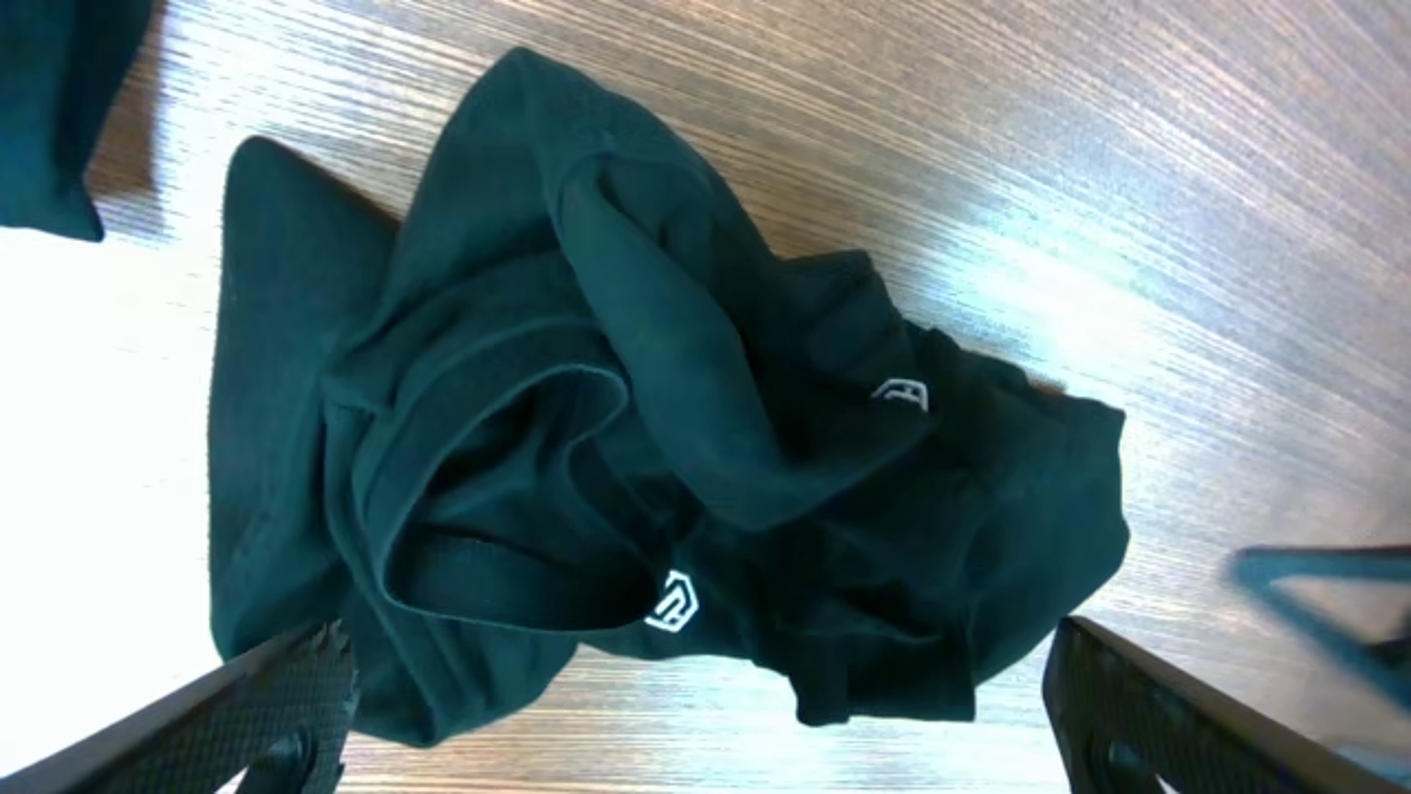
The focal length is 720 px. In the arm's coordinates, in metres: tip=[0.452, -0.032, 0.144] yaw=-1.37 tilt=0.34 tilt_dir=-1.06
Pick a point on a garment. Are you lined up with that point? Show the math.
Garment: pixel (609, 433)
Where the gripper would land: (575, 391)
Gap right in the picture ≈ 0.010 m
Gap up in the picture ≈ -0.016 m
Picture right, in the arm's axes = (cos(yaw), sin(yaw)) = (cos(-1.37), sin(-1.37)) = (0.199, -0.980)
Picture up, in the arm's axes = (-sin(yaw), cos(yaw)) = (0.980, 0.199)
Move = gap right * picture right + gap up * picture up = 0.010 * (0.199, -0.980) + (-0.016) * (0.980, 0.199) = (-0.014, -0.013) m
New position = tip + move = (0.452, -0.032) + (-0.014, -0.013) = (0.438, -0.045) m
Distance to move = sqrt((-0.014)^2 + (-0.013)^2) = 0.019 m
Lined up (within 0.02 m)? 0.019 < 0.02, so yes
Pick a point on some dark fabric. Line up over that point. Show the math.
Dark fabric: pixel (71, 40)
Where the gripper would land: (575, 391)
Gap right in the picture ≈ -0.102 m
Gap up in the picture ≈ 0.082 m
Picture right, in the arm's axes = (cos(yaw), sin(yaw)) = (cos(-1.37), sin(-1.37)) = (0.199, -0.980)
Picture up, in the arm's axes = (-sin(yaw), cos(yaw)) = (0.980, 0.199)
Move = gap right * picture right + gap up * picture up = -0.102 * (0.199, -0.980) + 0.082 * (0.980, 0.199) = (0.060, 0.116) m
New position = tip + move = (0.452, -0.032) + (0.060, 0.116) = (0.512, 0.084) m
Distance to move = sqrt(0.060^2 + 0.116^2) = 0.131 m
Lined up before the move (within 0.02 m)? 0.131 >= 0.02, so no
